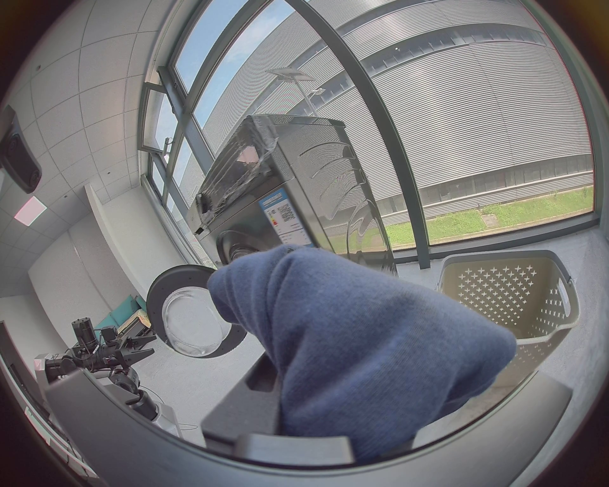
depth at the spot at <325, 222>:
29.0 cm
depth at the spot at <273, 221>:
29.2 cm
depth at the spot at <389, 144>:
60.5 cm
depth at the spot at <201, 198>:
38.5 cm
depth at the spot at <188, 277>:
54.3 cm
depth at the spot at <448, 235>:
77.8 cm
